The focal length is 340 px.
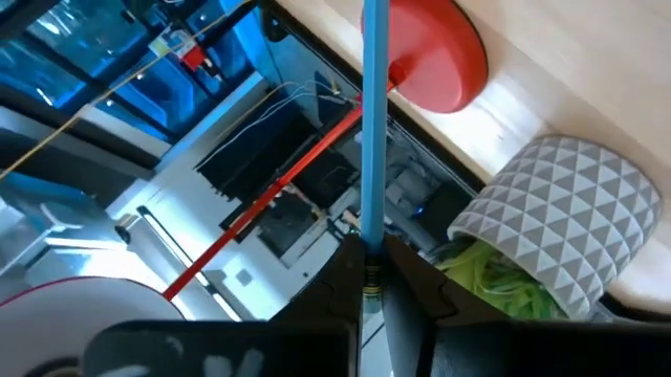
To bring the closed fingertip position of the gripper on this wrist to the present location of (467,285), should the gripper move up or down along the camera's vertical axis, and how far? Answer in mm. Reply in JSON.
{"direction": "down", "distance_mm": 61}

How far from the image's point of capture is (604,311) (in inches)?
17.66

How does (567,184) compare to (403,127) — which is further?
(403,127)

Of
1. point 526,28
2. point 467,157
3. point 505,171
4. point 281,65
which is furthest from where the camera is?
point 281,65

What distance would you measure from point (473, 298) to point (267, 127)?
16.269 feet

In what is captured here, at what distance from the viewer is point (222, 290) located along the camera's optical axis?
3.949 meters

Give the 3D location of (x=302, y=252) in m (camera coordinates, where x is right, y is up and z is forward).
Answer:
(-0.414, -0.701, 3.901)

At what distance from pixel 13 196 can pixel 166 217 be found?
1.659 m

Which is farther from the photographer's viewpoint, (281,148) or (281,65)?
(281,148)

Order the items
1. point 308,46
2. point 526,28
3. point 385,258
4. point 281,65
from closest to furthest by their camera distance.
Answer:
point 385,258 → point 526,28 → point 308,46 → point 281,65

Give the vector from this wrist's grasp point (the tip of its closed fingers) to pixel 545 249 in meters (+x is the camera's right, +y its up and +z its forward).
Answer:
(0.146, -0.025, 0.144)

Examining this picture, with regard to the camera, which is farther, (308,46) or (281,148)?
(281,148)

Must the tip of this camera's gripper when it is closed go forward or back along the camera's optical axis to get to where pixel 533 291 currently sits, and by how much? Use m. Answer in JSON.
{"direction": "forward", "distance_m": 0.149}

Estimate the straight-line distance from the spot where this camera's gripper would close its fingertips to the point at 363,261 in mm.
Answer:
25

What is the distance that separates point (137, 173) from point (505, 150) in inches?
208.88

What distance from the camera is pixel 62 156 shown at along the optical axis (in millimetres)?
3773

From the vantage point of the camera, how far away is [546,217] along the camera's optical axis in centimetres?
26.3

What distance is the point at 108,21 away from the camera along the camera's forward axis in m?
3.045

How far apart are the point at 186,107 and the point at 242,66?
0.933m

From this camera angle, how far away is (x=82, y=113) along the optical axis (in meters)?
3.540

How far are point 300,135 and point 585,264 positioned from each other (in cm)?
477.9

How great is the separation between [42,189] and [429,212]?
4139 mm

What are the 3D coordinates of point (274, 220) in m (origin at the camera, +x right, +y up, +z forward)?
(-0.668, -0.296, 3.529)

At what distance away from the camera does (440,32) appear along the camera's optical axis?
287 millimetres

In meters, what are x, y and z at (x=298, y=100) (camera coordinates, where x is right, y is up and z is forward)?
(-0.561, 1.283, 4.732)

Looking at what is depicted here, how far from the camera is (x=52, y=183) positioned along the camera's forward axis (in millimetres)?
3900

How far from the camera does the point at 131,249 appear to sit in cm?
443.9
